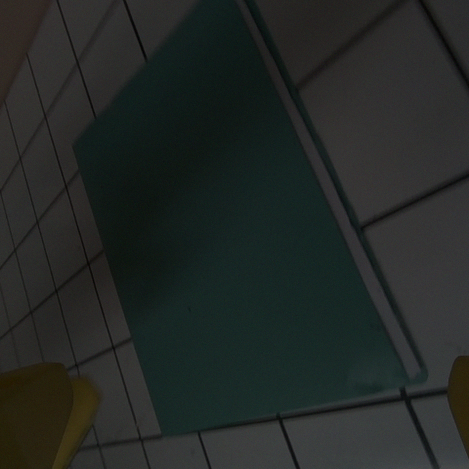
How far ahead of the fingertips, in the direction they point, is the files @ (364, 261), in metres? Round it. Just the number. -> 0.13
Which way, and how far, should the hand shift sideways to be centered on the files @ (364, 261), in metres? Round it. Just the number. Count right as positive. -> 0.07
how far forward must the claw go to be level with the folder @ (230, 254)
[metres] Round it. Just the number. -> 0.19
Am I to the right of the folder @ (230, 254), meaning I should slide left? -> yes
